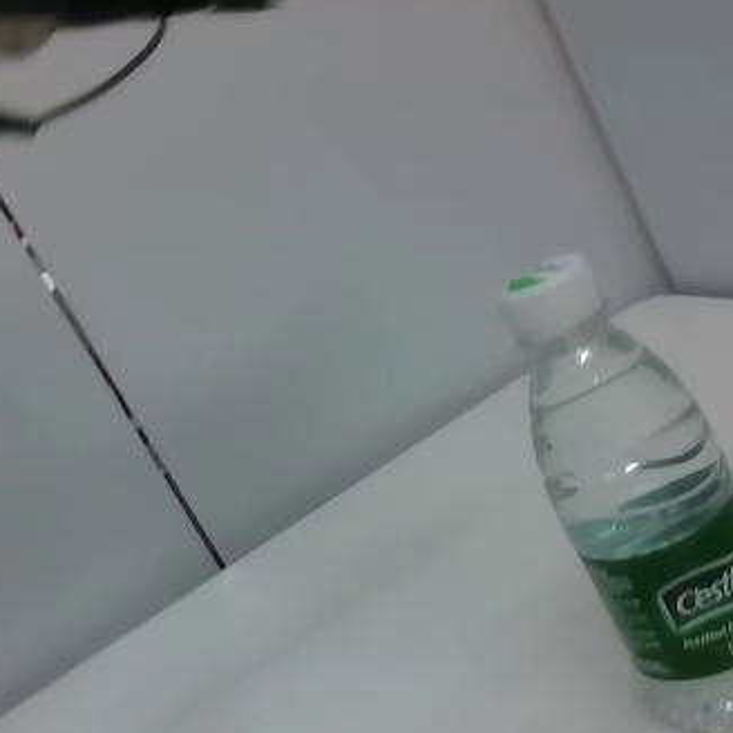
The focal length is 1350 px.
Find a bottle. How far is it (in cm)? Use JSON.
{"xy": [644, 497], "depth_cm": 45.2}
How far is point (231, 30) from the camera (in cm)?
84.5
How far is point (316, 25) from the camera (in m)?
0.857
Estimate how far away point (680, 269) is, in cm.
91.5
